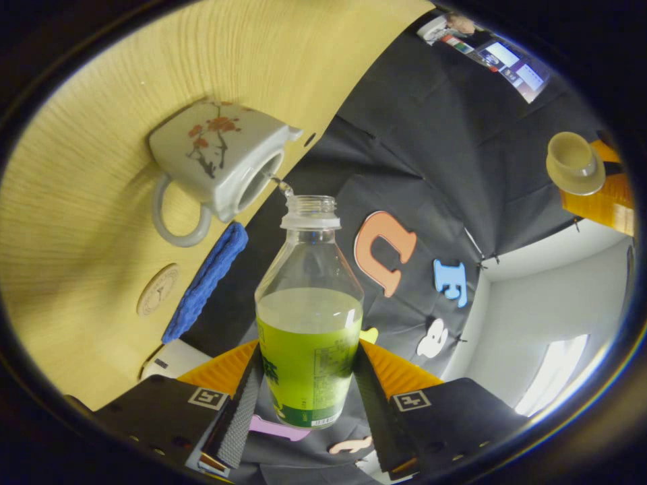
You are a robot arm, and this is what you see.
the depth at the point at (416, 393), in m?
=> 0.061 meters
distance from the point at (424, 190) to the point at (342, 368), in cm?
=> 119.2 centimeters
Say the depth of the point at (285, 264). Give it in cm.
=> 11.0 centimeters
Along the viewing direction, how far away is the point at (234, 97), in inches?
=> 5.6 inches
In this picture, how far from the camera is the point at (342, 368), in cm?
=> 10.3 centimeters
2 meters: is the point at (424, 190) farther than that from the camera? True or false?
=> false
